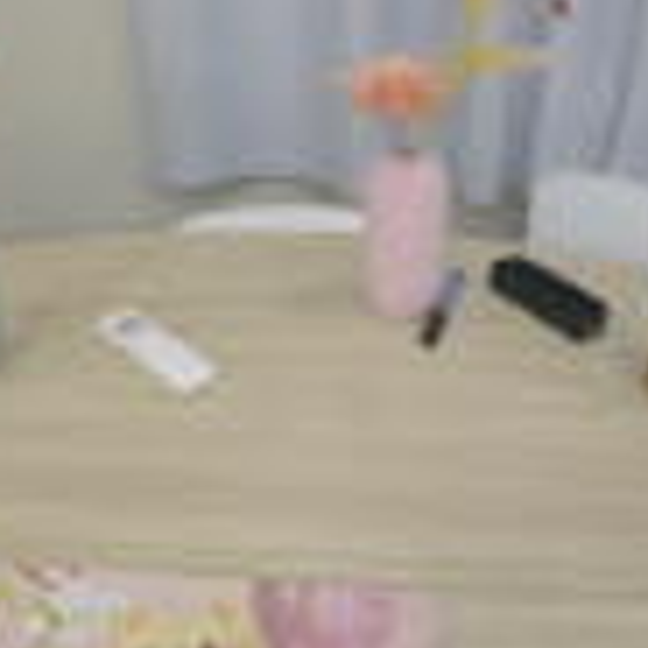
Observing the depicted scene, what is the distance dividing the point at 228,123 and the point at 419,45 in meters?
0.36

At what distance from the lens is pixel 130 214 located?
1163mm

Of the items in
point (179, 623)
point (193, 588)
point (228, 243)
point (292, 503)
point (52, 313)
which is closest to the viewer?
point (179, 623)

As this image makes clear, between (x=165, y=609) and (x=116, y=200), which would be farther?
(x=116, y=200)

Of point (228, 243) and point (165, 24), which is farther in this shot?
point (165, 24)

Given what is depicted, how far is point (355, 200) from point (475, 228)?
0.28 meters

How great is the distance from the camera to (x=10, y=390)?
1.507 ft

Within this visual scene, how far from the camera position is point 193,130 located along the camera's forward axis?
3.354ft

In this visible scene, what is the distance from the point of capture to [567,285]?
22.62 inches

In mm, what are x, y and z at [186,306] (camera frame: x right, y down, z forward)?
(-128, -19, 577)

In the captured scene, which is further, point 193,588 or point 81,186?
point 81,186

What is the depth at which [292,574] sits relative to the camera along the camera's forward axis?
0.31 metres

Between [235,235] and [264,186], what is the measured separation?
1.430 feet

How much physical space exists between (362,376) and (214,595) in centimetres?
22.6

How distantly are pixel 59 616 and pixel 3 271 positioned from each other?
523mm

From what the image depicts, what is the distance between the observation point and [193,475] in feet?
1.24

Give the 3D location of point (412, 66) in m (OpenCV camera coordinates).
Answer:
(0.067, -0.190, 0.418)

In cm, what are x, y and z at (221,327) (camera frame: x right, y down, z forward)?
(-8.9, 0.2, 54.1)

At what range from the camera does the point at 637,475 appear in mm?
393

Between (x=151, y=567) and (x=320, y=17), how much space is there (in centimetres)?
92.2

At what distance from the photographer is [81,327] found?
547mm

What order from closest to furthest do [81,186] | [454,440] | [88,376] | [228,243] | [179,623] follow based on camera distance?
[179,623] < [454,440] < [88,376] < [228,243] < [81,186]

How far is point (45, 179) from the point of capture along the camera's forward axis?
3.674 ft
